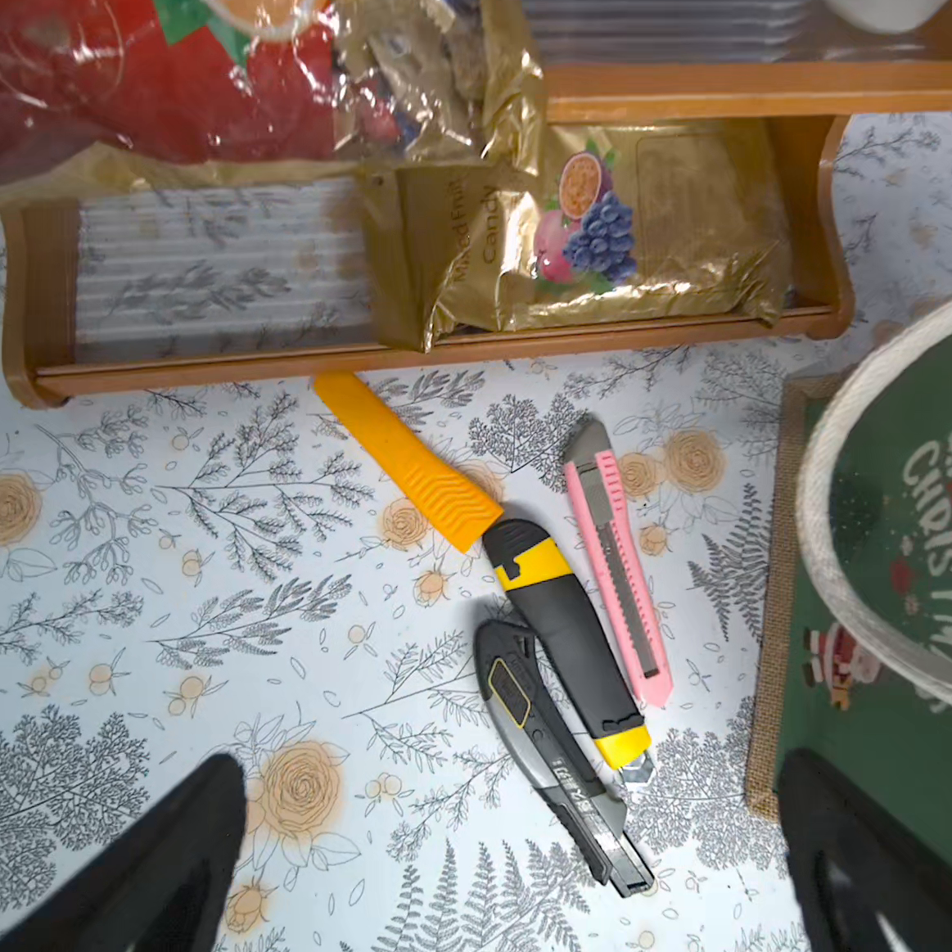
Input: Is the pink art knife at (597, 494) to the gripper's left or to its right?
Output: right
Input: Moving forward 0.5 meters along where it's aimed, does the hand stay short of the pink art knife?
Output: no
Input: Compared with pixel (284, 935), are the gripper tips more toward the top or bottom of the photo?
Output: top
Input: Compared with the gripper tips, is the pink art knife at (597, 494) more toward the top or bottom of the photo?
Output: top
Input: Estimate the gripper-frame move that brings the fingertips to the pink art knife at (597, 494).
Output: right by 0.056 meters, down by 0.078 meters, forward by 0.226 meters
